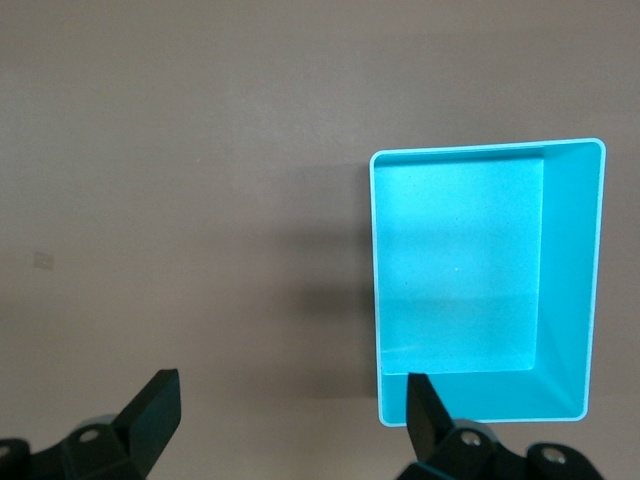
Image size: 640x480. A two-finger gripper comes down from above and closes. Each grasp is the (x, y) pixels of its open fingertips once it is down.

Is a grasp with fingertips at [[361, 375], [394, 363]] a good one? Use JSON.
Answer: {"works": true}

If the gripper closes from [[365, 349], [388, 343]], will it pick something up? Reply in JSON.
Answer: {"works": true}

